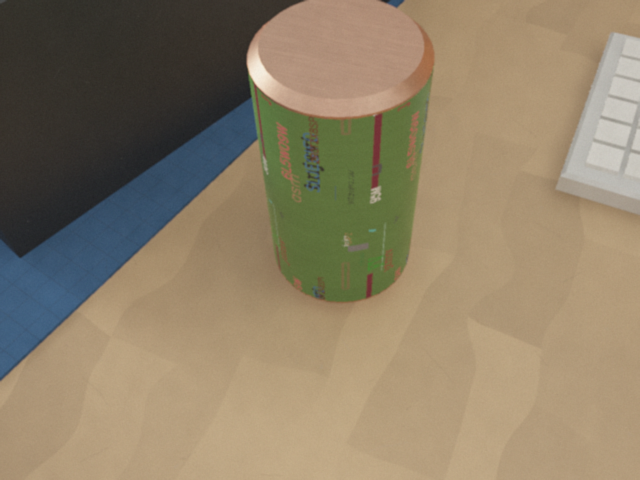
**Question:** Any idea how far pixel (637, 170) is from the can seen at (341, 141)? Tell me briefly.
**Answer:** About 0.19 meters.

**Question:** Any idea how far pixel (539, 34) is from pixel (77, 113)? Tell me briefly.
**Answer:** About 0.29 meters.

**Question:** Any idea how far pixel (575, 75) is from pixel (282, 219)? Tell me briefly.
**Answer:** About 0.23 meters.

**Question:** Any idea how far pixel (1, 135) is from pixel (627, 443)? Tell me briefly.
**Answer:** About 0.29 meters.

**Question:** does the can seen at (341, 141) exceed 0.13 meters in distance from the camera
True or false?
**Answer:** true

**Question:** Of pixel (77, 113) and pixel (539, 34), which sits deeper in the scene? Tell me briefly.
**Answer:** Pixel (539, 34).

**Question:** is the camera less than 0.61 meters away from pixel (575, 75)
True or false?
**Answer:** true

